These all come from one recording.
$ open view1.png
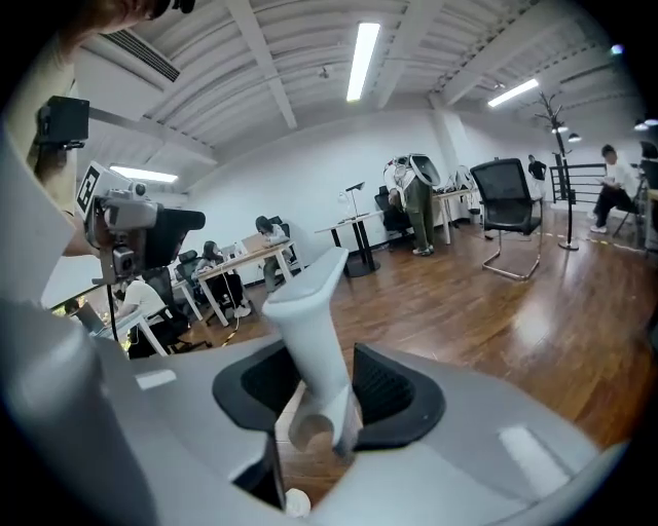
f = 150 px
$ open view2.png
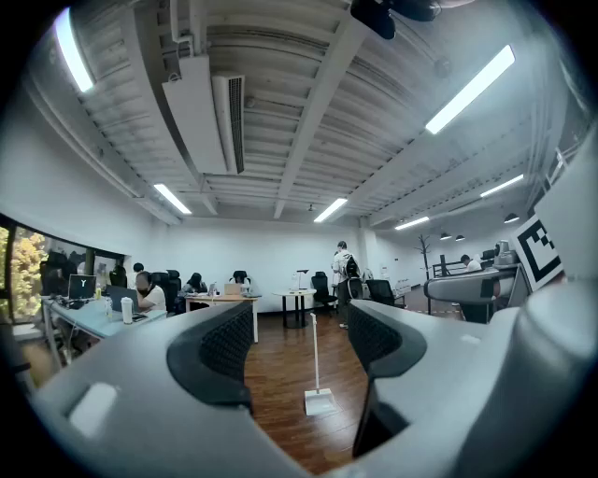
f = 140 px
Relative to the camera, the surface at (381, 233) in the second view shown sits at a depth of 4.93m.
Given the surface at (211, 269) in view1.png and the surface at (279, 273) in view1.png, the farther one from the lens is the surface at (279, 273) in view1.png.
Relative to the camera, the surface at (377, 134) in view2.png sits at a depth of 1.56m.
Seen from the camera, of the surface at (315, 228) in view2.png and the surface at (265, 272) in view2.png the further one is the surface at (315, 228) in view2.png.
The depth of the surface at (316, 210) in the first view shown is 2.69m.
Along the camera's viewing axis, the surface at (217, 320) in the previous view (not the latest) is 1.95m out.
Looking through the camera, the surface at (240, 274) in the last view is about 2.74m away.
